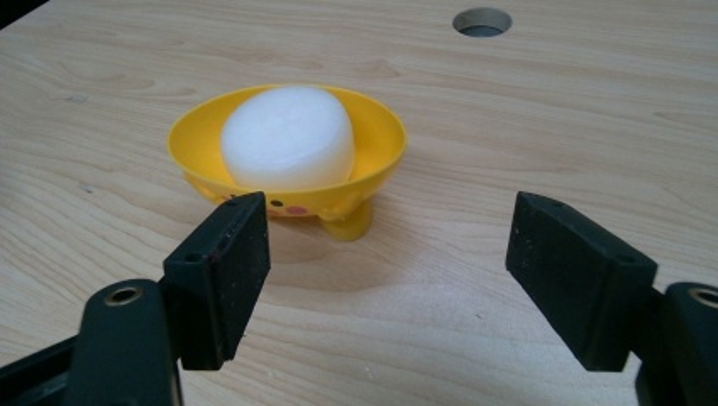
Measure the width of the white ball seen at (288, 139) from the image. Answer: 63 millimeters.
